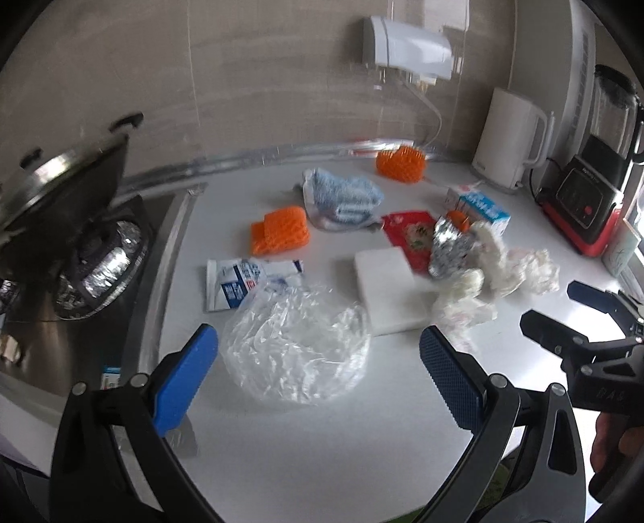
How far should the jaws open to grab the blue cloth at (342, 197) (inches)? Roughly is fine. 4 inches
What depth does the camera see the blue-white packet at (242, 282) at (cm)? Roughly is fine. 26 centimetres
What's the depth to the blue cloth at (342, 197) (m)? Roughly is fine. 0.34 metres
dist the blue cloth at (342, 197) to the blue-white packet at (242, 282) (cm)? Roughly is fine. 18 centimetres
